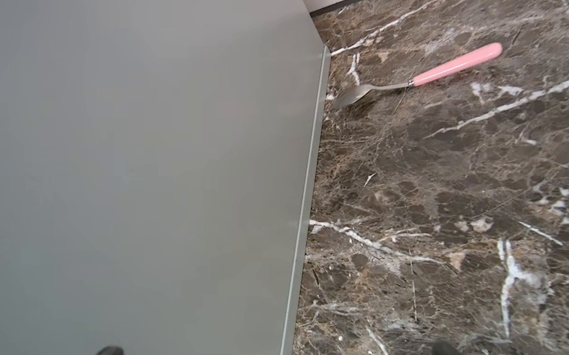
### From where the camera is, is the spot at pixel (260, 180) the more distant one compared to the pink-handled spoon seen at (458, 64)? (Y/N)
N

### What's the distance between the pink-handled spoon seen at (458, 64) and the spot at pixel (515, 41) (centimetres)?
5.9 centimetres

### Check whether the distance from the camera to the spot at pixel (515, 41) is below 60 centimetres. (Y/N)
Y

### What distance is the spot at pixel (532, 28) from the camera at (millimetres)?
324 millimetres

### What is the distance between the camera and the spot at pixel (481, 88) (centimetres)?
32.5 centimetres

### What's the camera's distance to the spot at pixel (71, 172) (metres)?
0.141 metres

